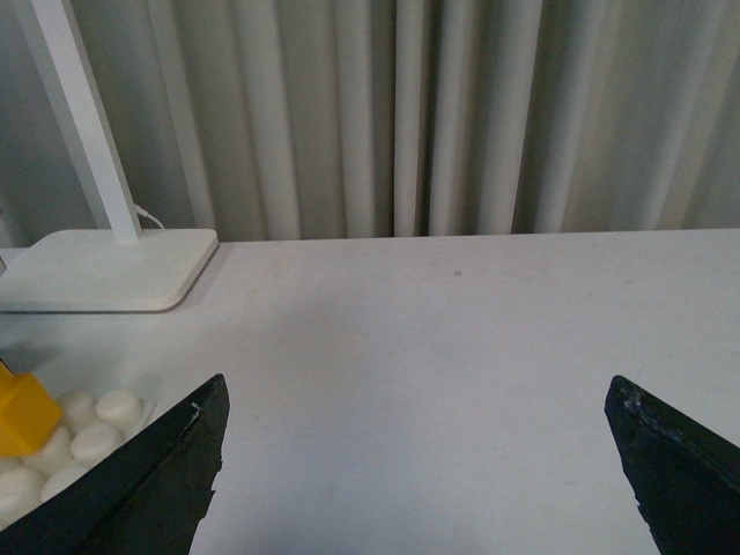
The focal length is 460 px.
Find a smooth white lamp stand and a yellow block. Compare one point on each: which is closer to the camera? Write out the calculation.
Smooth white lamp stand: at (121, 268), depth ≈ 48.2 cm
Yellow block: at (29, 413), depth ≈ 25.6 cm
Compare the depths: 25.6 < 48.2
Closer to the camera: yellow block
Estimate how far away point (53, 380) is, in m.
0.36
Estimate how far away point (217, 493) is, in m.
0.28
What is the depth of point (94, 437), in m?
0.28
